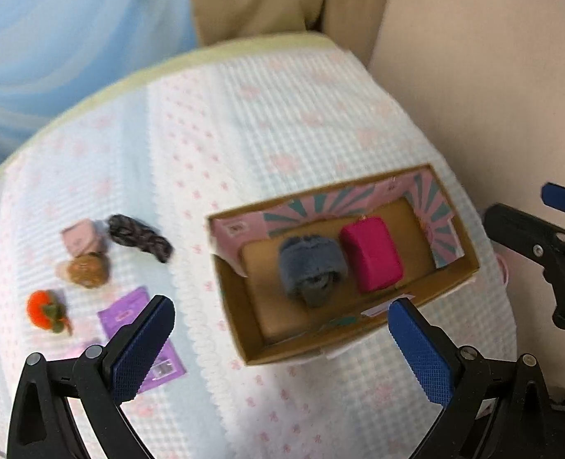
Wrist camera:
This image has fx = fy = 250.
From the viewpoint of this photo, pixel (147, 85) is 0.53 metres away.
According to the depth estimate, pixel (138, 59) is 0.60 metres from the camera.
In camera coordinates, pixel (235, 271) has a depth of 0.32 metres.
